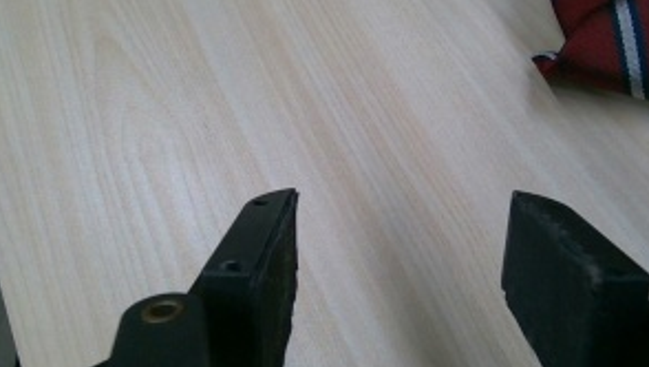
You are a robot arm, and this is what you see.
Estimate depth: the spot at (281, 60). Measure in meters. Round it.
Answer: 0.19 meters
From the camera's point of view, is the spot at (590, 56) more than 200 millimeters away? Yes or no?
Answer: No
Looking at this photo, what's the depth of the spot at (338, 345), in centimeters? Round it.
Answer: 15 centimeters
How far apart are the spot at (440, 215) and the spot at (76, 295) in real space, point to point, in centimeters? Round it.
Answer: 13 centimeters
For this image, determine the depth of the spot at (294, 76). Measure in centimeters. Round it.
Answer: 18 centimeters
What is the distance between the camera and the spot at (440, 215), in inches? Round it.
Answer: 6 inches
